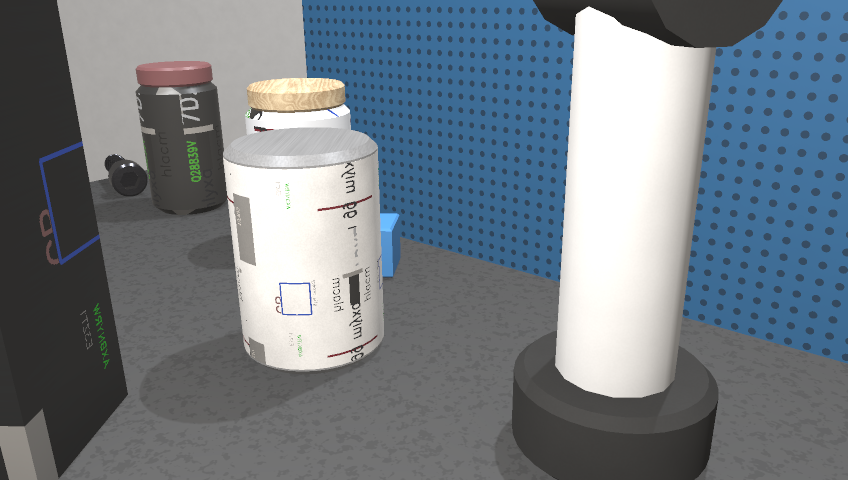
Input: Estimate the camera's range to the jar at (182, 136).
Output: 56.5 centimetres
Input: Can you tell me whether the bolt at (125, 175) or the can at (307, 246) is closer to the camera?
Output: the can
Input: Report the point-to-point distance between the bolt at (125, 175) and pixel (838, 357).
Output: 63.3 centimetres
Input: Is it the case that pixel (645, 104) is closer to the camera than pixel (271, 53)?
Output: yes
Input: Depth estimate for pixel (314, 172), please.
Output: 30.9 centimetres
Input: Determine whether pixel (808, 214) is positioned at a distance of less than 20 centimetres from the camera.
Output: no
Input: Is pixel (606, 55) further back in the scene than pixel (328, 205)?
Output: no
